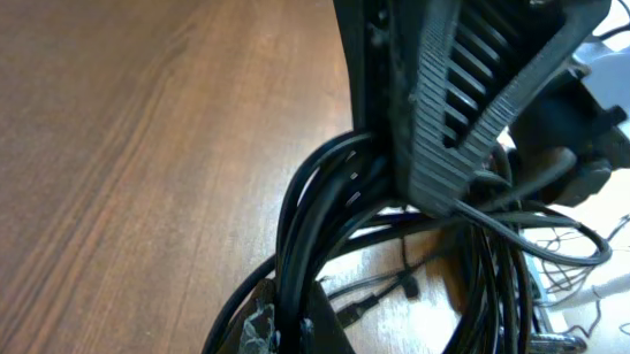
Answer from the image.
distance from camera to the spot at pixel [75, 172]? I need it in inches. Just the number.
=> 11.2
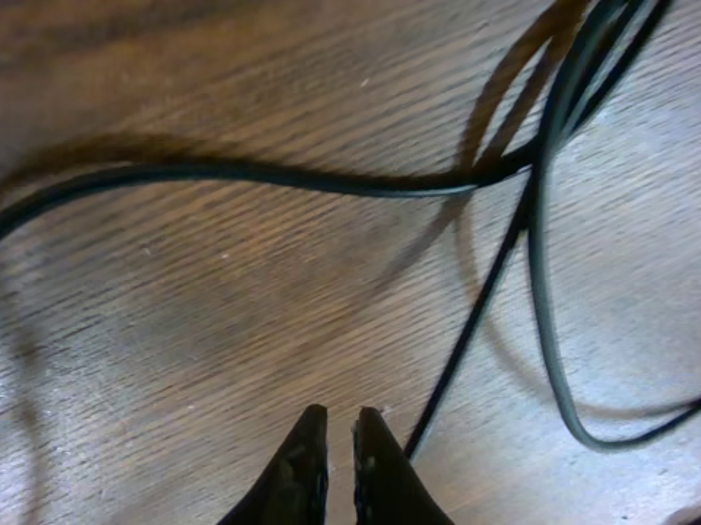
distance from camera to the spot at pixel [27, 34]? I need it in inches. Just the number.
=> 2.7
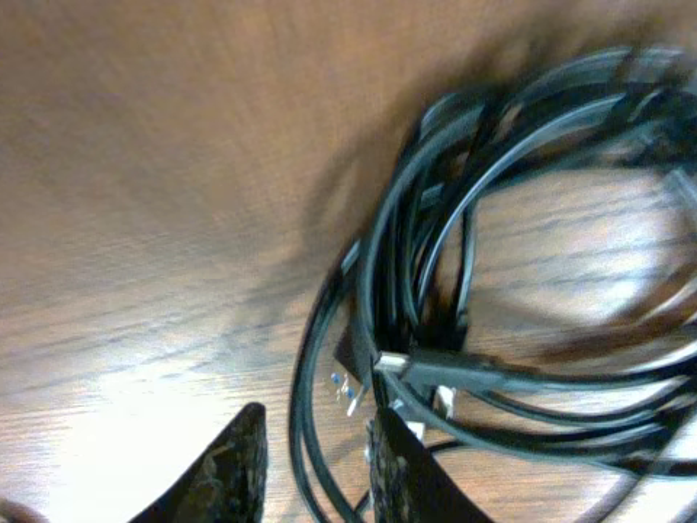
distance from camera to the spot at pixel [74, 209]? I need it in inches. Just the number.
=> 5.4
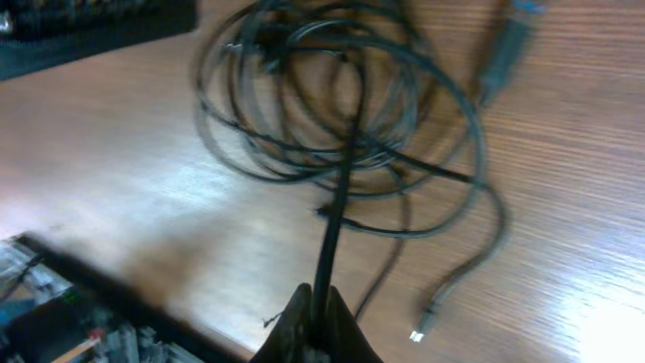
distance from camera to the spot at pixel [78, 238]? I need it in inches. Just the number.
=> 16.0
